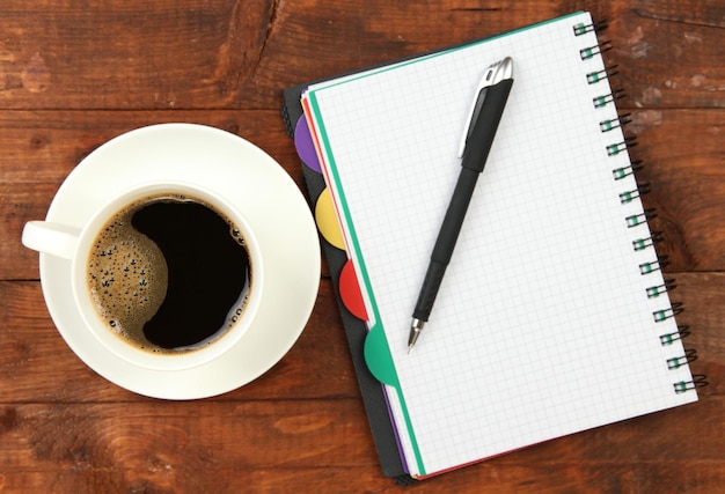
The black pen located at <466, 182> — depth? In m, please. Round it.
0.53
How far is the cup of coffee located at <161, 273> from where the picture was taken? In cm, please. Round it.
52
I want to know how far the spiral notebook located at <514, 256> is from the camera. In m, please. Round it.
0.54
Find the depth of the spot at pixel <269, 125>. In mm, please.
557
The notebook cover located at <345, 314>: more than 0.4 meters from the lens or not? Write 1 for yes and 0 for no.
1
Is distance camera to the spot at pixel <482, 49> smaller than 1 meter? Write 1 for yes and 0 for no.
1
